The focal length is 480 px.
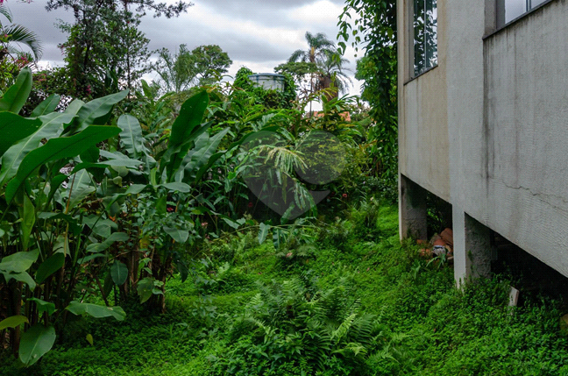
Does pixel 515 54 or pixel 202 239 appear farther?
pixel 202 239

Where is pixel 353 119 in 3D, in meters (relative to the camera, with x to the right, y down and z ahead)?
(1.57, -1.54, 10.61)

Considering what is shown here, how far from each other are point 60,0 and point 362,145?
23.2ft

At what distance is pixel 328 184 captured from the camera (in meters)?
8.68

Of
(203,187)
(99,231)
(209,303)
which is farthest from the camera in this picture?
(203,187)

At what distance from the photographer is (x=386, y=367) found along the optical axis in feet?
10.2

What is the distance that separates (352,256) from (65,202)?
3935 mm

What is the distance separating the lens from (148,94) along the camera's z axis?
7.06m

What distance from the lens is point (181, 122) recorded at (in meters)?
3.56

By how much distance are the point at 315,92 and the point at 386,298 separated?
5697 millimetres

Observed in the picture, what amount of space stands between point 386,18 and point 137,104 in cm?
413

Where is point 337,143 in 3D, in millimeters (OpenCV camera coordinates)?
(1001, -831, 8714)

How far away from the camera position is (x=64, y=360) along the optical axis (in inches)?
127

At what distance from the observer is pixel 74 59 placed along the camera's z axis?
9.32 meters

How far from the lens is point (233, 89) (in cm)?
955

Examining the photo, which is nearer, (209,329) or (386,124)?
(209,329)

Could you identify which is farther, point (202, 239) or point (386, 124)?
point (386, 124)

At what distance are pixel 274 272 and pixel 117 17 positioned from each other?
6.91m

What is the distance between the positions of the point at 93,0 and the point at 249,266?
23.6ft

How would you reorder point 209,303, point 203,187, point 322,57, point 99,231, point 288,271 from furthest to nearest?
point 322,57, point 203,187, point 288,271, point 209,303, point 99,231

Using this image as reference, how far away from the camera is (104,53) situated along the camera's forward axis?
956 centimetres

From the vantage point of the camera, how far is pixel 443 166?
4.64 m

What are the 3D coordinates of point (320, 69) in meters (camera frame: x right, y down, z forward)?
(2.50, -8.06, 32.00)
